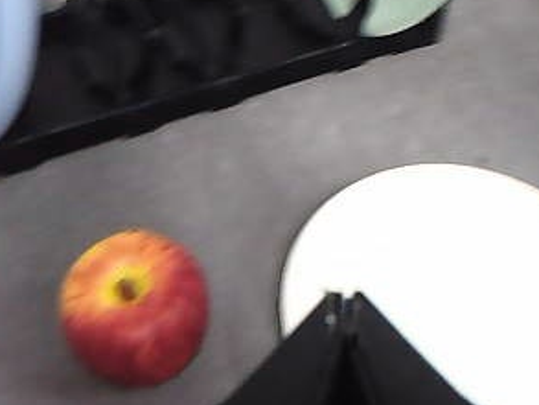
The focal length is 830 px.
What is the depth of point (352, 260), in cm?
49.0
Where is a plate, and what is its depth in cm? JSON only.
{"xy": [504, 288], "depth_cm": 49.4}
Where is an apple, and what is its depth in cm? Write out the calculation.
Pixel: (133, 291)
Edge pixels: (133, 231), (133, 385)
Size in the image = 385 - 231 = 154 px
Physical size ~ 7.5 cm
Distance = focal length * physical size / size in the image = 830 * 7.5 / 154 = 40.4 cm
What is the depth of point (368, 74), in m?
0.604
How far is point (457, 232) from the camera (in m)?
0.515
